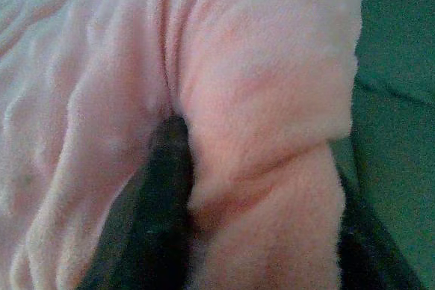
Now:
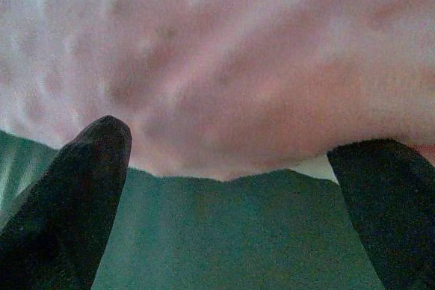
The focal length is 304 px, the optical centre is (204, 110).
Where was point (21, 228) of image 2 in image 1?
on the gripper
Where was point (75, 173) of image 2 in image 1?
on the gripper
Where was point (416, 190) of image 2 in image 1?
on the gripper
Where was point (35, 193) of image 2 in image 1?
on the gripper
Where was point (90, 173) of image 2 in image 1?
on the gripper
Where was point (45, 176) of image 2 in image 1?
on the gripper
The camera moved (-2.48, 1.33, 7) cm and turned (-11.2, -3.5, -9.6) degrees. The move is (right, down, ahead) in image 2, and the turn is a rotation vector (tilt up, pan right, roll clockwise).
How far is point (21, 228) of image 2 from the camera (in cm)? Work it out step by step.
Match in image 1: it moves with the camera, so can't triangulate
Depth by eye ≈ 5.4 cm
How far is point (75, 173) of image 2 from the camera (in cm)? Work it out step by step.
Match in image 1: it moves with the camera, so can't triangulate
Depth by eye ≈ 6.5 cm
